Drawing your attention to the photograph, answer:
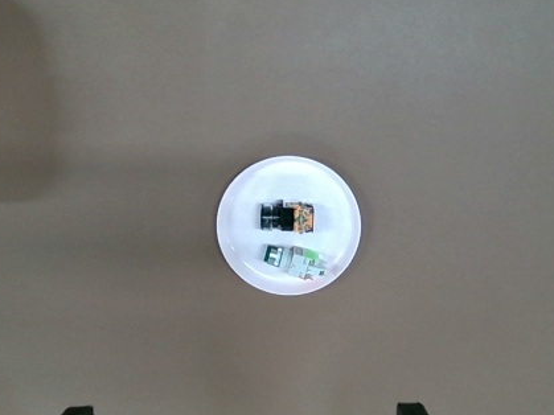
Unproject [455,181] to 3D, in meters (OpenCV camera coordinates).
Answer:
(0.225, -0.032, 0.646)

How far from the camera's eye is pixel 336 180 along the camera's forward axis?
0.640m

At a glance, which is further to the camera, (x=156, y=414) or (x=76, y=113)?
(x=156, y=414)

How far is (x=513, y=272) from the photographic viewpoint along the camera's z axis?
67.0 centimetres

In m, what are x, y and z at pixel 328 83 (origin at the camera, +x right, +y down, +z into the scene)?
(0.063, -0.149, 0.626)

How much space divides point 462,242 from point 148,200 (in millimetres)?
413

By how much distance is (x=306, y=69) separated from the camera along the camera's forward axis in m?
0.624

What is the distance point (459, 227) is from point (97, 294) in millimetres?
497

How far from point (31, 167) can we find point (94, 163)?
0.085 meters

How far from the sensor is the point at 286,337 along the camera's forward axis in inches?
27.85

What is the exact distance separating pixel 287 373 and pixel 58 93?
0.482 m

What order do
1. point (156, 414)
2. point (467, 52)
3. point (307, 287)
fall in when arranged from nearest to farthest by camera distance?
1. point (467, 52)
2. point (307, 287)
3. point (156, 414)

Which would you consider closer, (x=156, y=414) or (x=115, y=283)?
(x=115, y=283)

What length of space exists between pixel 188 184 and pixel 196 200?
0.90 inches

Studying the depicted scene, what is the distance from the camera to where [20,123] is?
655 millimetres

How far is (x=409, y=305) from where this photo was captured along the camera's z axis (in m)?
0.687

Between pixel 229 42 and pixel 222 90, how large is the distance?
0.056m

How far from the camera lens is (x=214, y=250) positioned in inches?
26.90

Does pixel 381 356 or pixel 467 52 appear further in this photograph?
pixel 381 356

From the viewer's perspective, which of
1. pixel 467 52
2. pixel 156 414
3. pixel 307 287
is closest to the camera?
pixel 467 52

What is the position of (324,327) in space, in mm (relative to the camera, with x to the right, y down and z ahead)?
(66, 166, 701)

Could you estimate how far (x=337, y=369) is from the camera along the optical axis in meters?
0.715

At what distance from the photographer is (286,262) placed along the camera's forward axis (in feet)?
2.128
